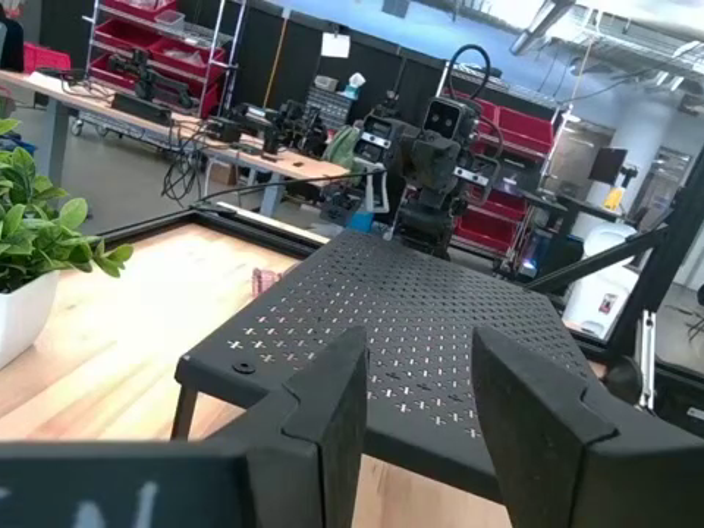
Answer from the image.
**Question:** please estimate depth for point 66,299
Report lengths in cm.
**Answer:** 47.6 cm.

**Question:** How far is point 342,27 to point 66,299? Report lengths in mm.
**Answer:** 5129 mm.

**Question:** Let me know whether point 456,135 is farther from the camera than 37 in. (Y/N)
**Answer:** N.

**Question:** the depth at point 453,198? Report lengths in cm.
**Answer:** 57.7 cm.

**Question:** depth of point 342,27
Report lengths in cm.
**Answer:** 495.1 cm.

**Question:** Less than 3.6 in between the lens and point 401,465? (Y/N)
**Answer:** N.

